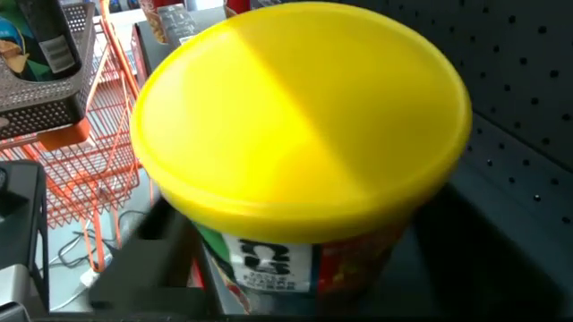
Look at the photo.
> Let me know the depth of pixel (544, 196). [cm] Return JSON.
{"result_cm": 26.2}
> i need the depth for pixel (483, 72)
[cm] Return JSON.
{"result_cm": 29.1}
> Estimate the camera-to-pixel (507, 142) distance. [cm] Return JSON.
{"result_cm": 28.6}
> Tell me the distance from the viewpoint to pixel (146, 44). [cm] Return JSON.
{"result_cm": 58.0}
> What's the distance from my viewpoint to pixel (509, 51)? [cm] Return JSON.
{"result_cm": 26.2}
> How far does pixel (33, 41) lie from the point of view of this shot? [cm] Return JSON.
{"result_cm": 27.7}
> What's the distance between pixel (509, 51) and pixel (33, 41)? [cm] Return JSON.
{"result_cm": 43.8}
